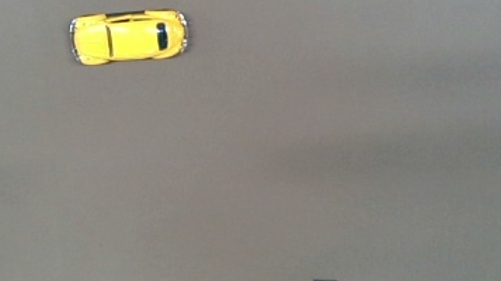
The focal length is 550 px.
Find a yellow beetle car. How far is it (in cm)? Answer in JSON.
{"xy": [135, 35], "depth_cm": 50.5}
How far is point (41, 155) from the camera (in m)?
0.568
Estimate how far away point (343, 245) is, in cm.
59.5
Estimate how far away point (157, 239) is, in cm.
59.2
